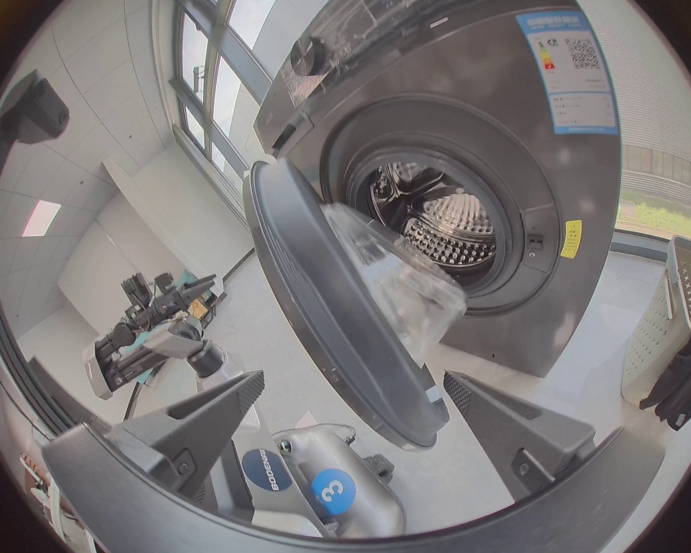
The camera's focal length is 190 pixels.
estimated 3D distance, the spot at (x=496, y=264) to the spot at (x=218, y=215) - 3903 mm
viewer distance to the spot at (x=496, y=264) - 257 mm
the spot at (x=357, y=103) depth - 200 mm
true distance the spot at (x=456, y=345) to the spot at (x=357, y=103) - 661 mm
